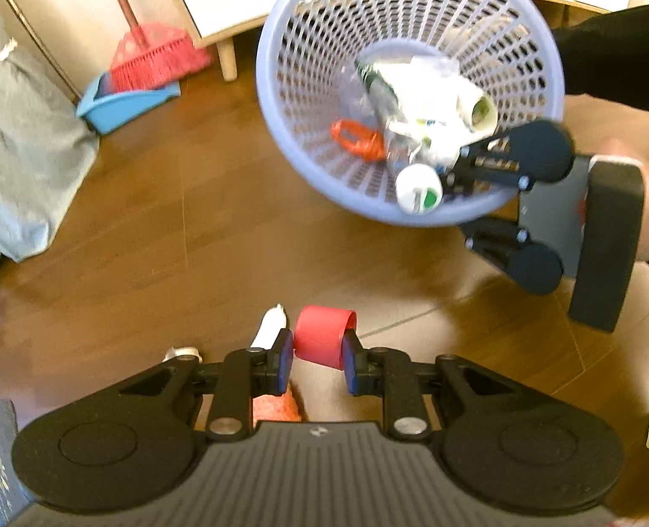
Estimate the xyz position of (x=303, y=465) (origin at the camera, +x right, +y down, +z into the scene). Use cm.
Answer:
(-0.4, 3.8, 5.1)

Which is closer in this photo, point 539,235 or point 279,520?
point 279,520

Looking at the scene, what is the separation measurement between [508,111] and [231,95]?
0.50 metres

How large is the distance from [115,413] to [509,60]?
1.205 feet

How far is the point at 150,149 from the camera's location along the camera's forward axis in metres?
0.52

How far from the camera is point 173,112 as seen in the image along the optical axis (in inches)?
22.18

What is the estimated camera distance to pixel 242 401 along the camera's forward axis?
0.239 ft

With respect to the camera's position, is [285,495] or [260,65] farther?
[260,65]

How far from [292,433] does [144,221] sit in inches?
19.06

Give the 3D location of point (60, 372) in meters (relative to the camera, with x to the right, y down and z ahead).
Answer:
(-0.430, 0.178, 0.359)

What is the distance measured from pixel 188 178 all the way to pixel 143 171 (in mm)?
127

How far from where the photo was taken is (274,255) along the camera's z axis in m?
0.38

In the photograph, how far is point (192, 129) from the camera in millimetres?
518

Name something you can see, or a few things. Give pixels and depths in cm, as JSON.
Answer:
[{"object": "red bottle cap", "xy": [322, 339], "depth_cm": 14.2}, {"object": "red broom", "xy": [158, 54], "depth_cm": 54.8}, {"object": "pale furniture leg", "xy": [227, 61], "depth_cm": 53.0}, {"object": "basket", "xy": [281, 131], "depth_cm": 22.6}]

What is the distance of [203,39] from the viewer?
44.3 centimetres

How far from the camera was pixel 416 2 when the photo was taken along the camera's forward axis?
0.24 m

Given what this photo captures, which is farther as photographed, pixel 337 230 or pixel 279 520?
pixel 337 230

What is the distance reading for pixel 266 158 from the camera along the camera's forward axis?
1.463ft
